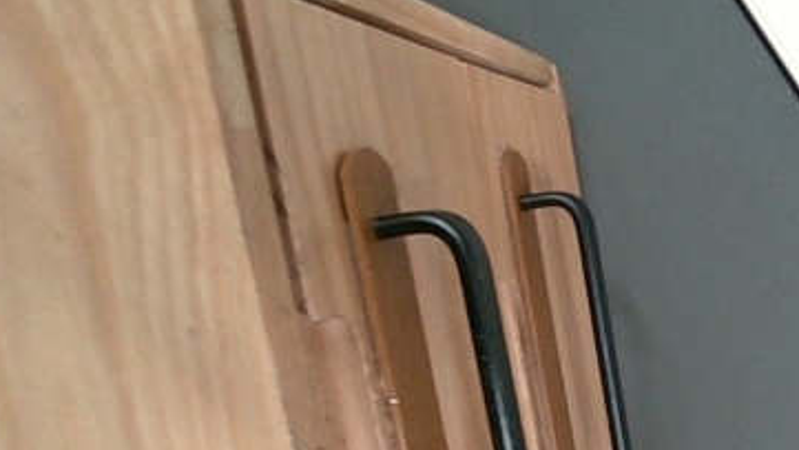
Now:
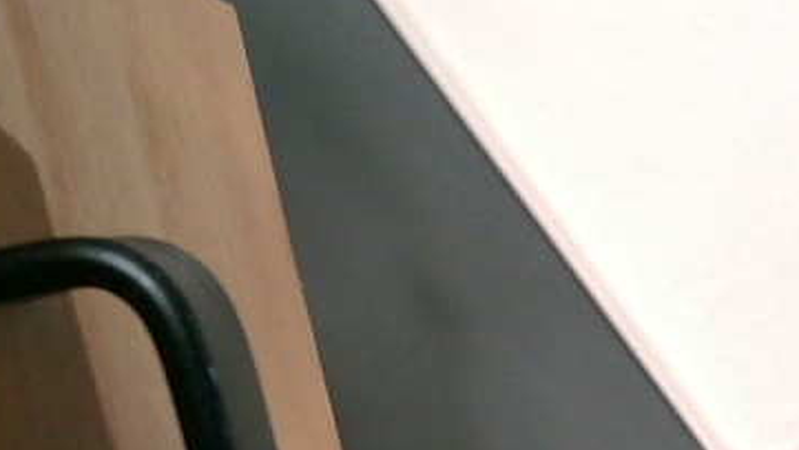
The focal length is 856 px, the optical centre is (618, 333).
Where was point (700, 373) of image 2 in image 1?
out of view
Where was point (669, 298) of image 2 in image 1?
out of view
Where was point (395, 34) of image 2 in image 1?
[739, 5]
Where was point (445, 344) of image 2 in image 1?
[756, 247]
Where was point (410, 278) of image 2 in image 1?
[733, 194]
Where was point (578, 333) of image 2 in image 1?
out of view
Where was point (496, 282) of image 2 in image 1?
out of view
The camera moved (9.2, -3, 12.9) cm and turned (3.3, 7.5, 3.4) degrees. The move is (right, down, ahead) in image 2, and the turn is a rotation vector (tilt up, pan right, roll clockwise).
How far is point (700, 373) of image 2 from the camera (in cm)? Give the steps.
Match in image 1: out of view, so can't triangulate
Depth ≈ 38.6 cm
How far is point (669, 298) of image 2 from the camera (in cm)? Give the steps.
Match in image 1: out of view, so can't triangulate
Depth ≈ 38.2 cm
